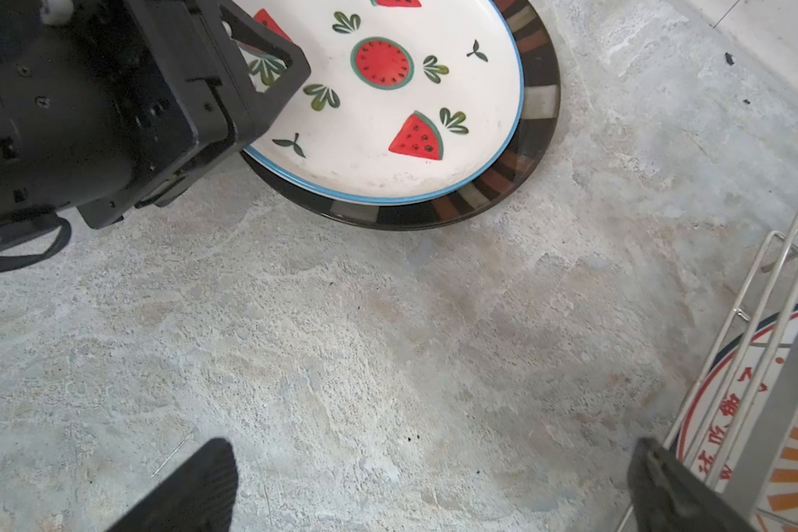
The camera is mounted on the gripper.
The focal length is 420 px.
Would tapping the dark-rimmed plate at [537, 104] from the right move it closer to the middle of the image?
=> yes
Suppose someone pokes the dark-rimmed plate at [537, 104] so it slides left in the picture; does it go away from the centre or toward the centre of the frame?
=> toward the centre
